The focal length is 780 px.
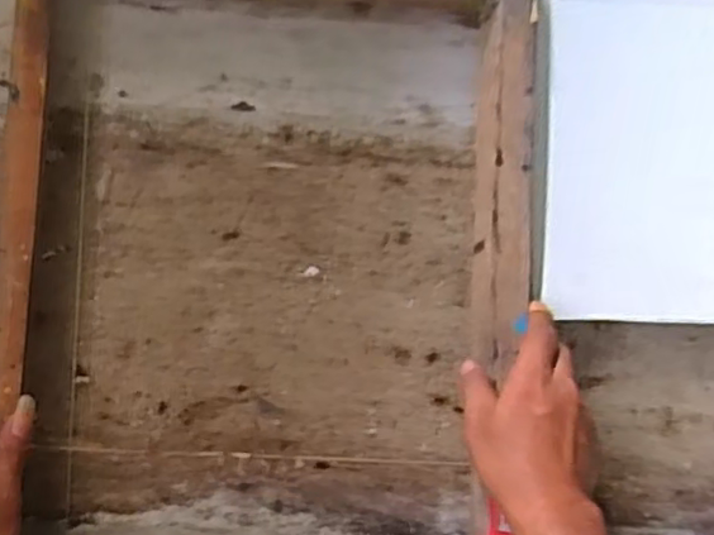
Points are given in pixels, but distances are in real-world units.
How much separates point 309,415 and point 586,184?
11.31 inches

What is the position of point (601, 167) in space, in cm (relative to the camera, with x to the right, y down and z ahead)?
(18.6, -7.5, 68.6)

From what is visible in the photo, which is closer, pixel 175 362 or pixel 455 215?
pixel 175 362

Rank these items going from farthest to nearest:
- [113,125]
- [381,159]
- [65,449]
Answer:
[381,159]
[113,125]
[65,449]

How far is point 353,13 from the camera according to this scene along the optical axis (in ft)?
2.239

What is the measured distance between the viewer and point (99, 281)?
57.9 cm

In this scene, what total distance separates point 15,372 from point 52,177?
0.163 meters

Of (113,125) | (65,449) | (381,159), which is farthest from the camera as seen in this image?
(381,159)

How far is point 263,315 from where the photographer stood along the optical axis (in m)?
0.613

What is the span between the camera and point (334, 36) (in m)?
0.678

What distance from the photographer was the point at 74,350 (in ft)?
1.819

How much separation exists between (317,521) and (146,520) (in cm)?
13.3

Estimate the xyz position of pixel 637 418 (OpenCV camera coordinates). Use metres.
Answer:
(0.216, 0.124, 0.668)

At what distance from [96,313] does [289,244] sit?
162 millimetres

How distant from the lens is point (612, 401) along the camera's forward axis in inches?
26.08

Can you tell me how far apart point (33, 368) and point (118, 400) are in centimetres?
6.8

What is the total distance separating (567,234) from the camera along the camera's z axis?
667 millimetres

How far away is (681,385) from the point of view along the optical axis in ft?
2.264

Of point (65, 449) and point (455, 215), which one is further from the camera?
point (455, 215)

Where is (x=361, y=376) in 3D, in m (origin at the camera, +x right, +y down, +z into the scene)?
(0.000, 0.088, 0.622)

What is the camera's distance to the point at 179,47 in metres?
0.636

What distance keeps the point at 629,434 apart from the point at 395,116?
316mm

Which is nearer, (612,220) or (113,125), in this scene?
(113,125)
